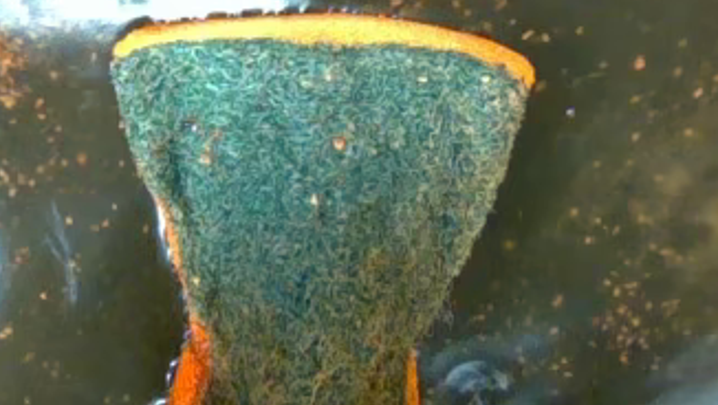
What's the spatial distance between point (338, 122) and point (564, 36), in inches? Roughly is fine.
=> 2 inches
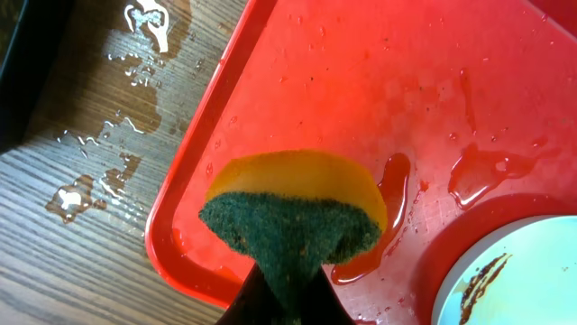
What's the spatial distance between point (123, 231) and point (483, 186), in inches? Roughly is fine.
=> 11 inches
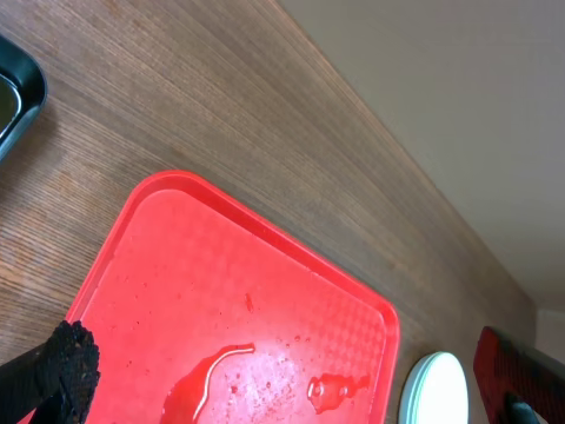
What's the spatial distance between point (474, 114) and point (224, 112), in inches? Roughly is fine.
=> 13 inches
